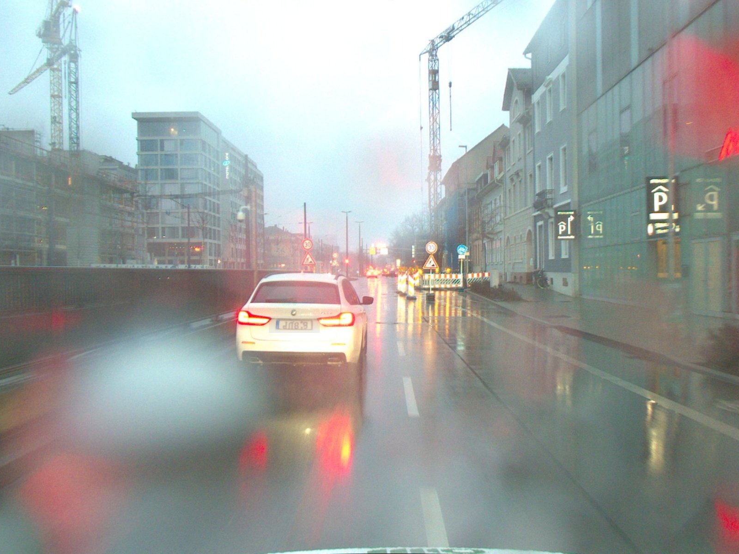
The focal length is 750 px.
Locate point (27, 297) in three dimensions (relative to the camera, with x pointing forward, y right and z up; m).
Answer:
(7.00, -3.17, -0.18)

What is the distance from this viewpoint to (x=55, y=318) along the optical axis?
24.8 ft

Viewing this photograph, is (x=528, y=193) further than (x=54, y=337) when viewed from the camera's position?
Yes

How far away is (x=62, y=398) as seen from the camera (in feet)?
24.0

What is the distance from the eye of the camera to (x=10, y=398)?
20.3 feet

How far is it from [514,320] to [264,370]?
132ft

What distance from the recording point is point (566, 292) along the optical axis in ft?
131

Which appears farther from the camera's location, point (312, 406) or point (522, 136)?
point (522, 136)

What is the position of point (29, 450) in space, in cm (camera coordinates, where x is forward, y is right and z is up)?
(584, -263, -128)

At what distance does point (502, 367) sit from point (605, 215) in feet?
54.7

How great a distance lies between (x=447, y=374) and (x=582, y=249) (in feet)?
46.0

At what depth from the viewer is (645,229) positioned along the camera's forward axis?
95.8ft

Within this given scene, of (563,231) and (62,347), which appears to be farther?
(563,231)

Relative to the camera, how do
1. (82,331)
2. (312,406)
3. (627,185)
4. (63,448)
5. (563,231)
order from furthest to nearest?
(563,231), (627,185), (312,406), (82,331), (63,448)

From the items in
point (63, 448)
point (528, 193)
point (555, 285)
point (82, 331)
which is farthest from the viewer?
point (528, 193)

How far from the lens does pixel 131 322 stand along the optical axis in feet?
32.4

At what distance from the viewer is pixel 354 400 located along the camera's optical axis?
948 centimetres

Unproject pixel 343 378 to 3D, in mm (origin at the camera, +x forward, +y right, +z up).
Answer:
(9573, -330, -1235)

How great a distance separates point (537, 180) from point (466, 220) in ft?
17.2

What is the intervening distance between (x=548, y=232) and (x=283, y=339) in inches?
1500

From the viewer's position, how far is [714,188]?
897 inches

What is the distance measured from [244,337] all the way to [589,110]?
31022mm

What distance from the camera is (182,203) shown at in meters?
57.6
